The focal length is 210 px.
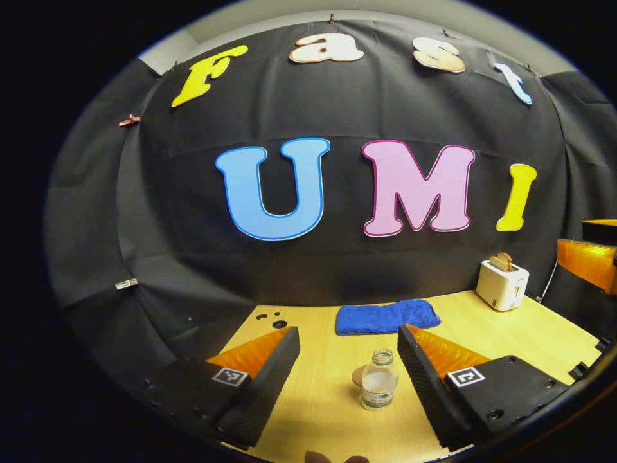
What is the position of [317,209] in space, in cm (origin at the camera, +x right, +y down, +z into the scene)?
(2.4, -6.4, 53.9)

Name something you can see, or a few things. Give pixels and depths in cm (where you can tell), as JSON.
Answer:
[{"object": "white toaster", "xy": [502, 285], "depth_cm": 41.7}, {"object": "wooden table", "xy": [504, 334], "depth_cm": 31.8}, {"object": "blue cloth", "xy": [387, 317], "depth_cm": 56.3}, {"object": "small clear water bottle", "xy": [379, 384]}]

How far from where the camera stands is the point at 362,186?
513mm

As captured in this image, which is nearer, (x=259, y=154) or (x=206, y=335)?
(x=259, y=154)

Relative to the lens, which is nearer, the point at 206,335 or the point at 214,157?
the point at 214,157

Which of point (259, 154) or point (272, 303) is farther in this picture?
point (272, 303)

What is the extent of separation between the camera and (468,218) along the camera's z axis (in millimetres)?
492

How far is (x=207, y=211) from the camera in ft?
1.942

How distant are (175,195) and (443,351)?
77.4 cm

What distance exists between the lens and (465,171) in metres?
0.451

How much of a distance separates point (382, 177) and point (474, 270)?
525mm

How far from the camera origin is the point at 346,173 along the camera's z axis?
20.02 inches

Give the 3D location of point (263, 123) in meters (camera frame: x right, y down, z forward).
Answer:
(-0.140, -0.339, 0.495)

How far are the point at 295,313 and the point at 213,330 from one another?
36.0 centimetres

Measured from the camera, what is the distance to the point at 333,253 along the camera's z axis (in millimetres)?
587

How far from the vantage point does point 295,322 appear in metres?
0.643

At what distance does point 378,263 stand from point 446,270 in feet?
0.841

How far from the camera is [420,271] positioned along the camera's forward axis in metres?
0.579
